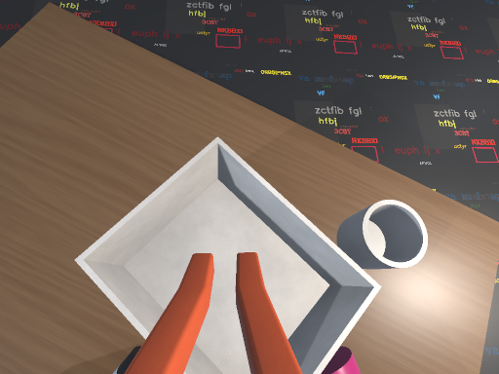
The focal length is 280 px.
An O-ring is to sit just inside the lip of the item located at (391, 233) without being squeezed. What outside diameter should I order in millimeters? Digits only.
49
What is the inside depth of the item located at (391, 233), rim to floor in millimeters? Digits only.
55
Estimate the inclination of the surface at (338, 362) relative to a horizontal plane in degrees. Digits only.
89
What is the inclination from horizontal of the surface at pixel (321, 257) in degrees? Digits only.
90
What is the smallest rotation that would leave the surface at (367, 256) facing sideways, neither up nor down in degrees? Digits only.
0
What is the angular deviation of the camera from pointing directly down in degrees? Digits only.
19
